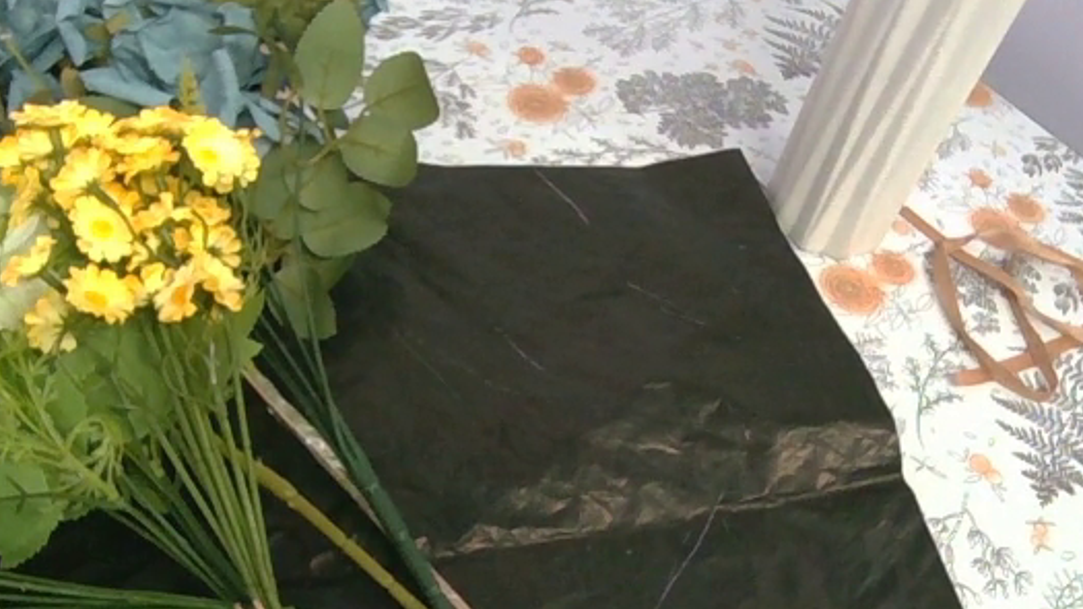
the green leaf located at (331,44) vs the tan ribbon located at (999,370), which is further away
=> tan ribbon
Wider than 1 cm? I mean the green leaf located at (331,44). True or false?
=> True
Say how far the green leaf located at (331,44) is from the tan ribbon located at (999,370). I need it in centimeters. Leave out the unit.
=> 40.3
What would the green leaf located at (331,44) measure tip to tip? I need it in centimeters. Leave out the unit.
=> 4.4
